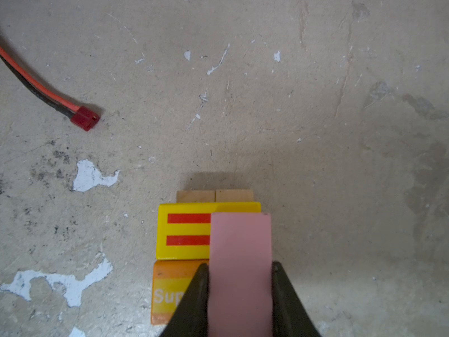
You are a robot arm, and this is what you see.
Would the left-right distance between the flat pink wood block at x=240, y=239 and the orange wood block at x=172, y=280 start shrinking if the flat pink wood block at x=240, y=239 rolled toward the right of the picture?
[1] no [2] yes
[1]
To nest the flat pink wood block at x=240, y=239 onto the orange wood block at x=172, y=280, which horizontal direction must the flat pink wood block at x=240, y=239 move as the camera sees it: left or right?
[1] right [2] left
[2]
